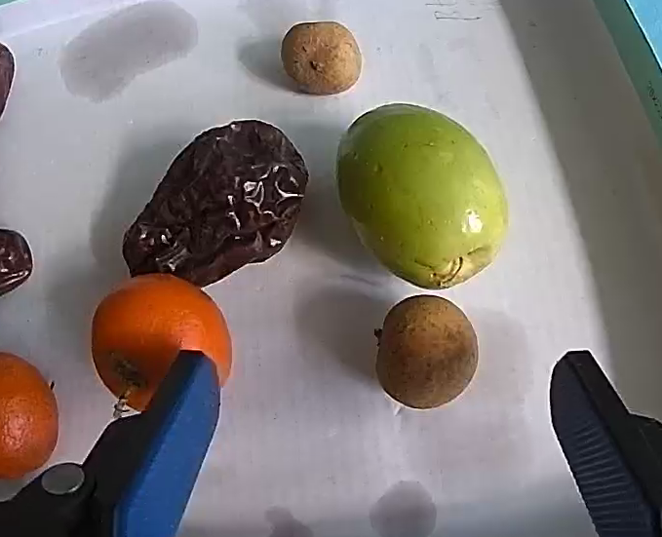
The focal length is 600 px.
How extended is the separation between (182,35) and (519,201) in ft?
0.455

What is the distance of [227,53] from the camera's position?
204 mm

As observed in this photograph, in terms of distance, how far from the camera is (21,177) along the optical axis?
0.194m

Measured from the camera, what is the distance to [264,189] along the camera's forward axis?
5.83 inches

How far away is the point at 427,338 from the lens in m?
0.132

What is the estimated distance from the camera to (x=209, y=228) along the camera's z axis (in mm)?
149

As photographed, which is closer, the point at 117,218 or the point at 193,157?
the point at 193,157

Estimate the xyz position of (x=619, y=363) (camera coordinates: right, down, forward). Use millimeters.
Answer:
(76, 27, 145)

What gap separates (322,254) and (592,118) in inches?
3.78

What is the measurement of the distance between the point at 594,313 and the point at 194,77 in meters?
0.153

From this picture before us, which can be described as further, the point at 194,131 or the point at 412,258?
the point at 194,131

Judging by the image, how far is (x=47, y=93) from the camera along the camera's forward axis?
0.209 metres

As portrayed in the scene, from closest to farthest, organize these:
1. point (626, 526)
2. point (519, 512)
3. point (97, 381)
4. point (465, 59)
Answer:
point (626, 526), point (519, 512), point (97, 381), point (465, 59)

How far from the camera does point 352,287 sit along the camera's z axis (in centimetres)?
16.3

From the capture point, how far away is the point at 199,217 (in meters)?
0.149

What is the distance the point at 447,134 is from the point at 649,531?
0.324 feet

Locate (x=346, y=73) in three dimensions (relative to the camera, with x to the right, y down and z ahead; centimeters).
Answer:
(0.4, -6.0, 17.8)

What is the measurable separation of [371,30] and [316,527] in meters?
0.162

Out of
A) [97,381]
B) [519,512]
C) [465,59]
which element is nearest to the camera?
[519,512]

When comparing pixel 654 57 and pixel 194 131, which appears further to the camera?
pixel 194 131

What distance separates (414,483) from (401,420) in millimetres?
17

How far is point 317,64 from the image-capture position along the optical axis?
0.577 ft

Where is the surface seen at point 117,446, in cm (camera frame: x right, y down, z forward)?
(-3.4, 2.9, 8.8)
